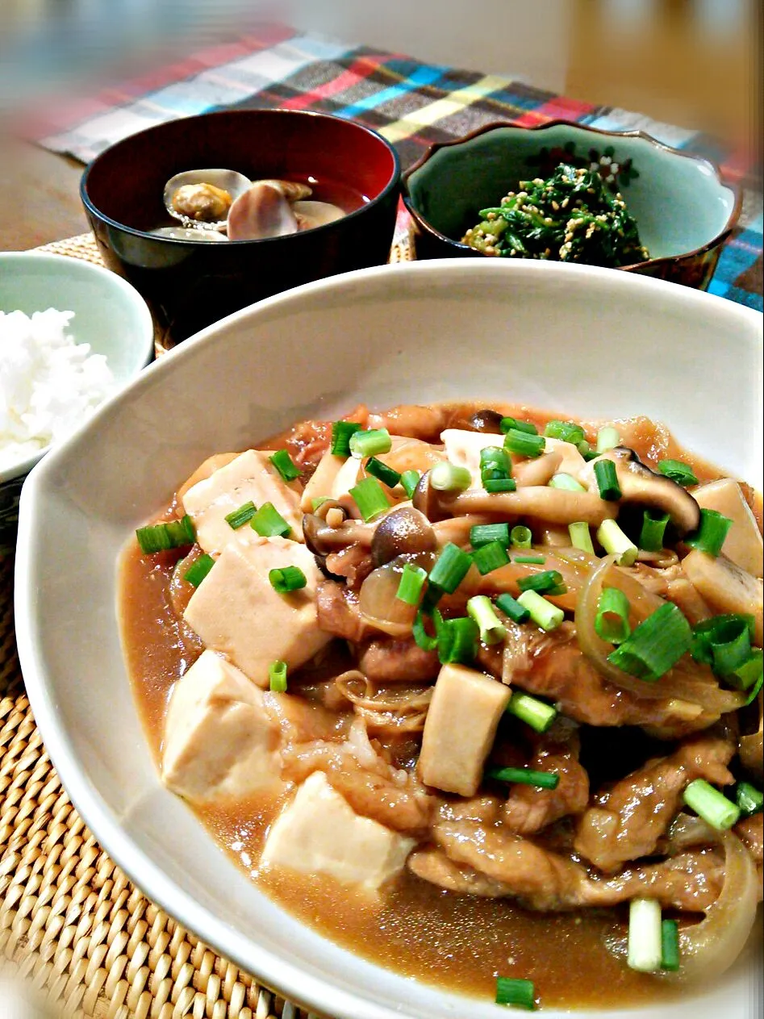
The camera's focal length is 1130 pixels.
how long the sliced green onion at (x=654, y=644) in real life
Answer: approx. 1.6 centimetres
Which one is closer to the lens, the floral shaped ceramic bowl at (x=624, y=166) or the tofu cube at (x=333, y=839), in this image?
Answer: the tofu cube
Next: overall length of the floral shaped ceramic bowl at (x=624, y=166).
Answer: approx. 12.4 centimetres
Quick one: depth of the pork slice at (x=648, y=801)?
Answer: approx. 23.9 centimetres
Range to the sliced green onion at (x=654, y=644)?
Answer: approx. 23.2 centimetres
